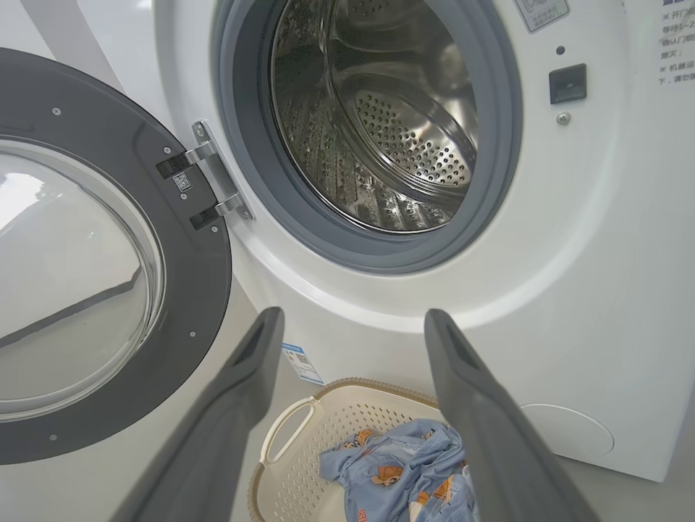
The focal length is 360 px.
### Point 4,139 or point 394,405: which one is nearer the camera? Answer in JSON.
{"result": "point 4,139"}

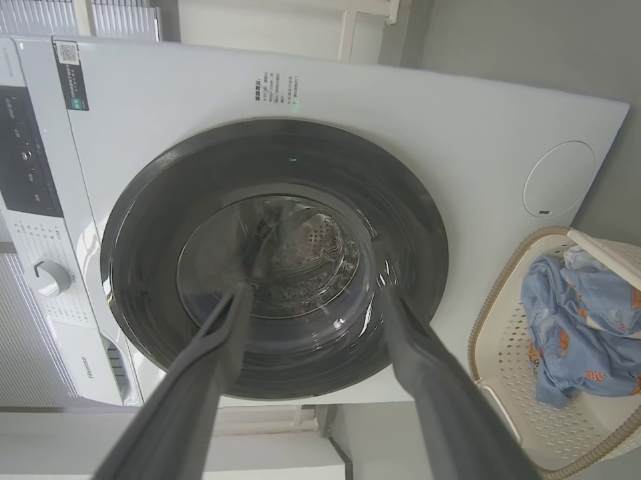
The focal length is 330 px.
### Point 355,424 or point 395,459: which one is nearer the camera? Answer in JSON.
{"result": "point 395,459"}

